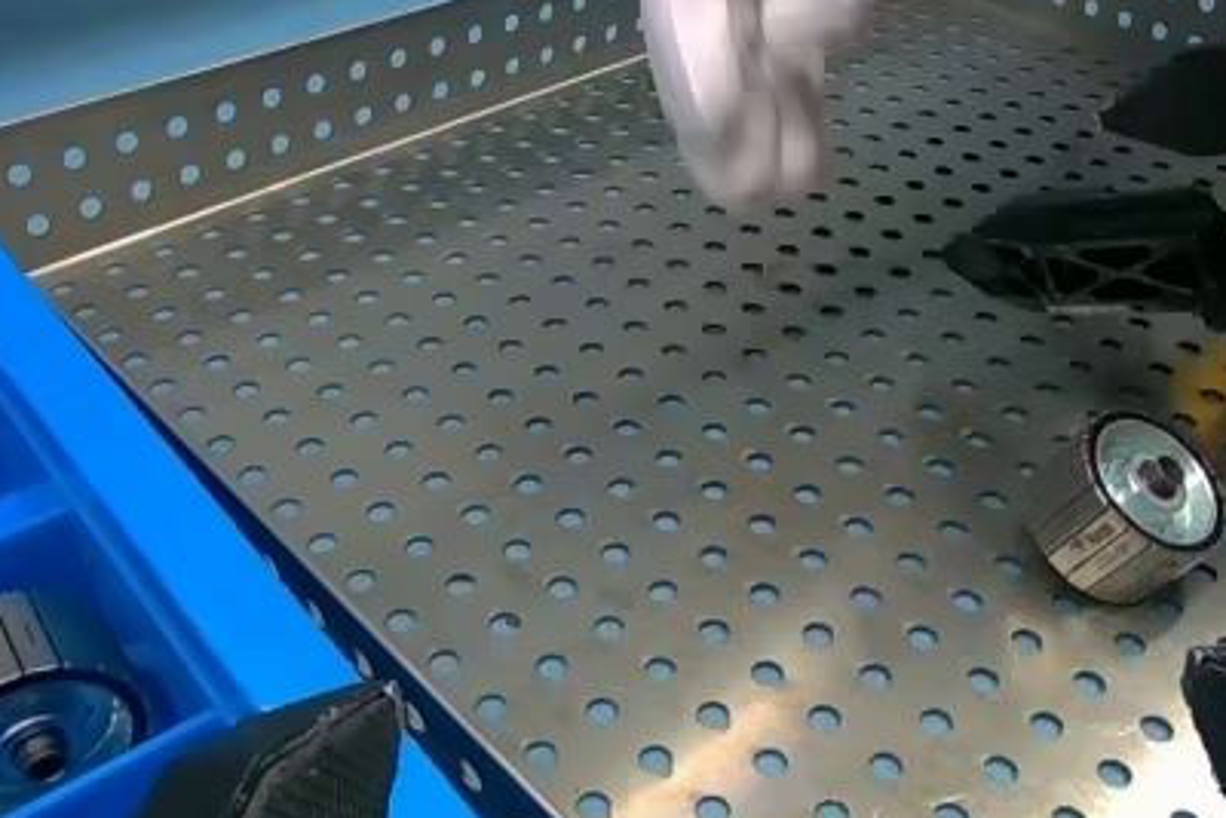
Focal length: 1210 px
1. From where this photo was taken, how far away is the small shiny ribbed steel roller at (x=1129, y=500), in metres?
It's 0.260 m away.
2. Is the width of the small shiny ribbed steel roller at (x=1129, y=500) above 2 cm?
yes
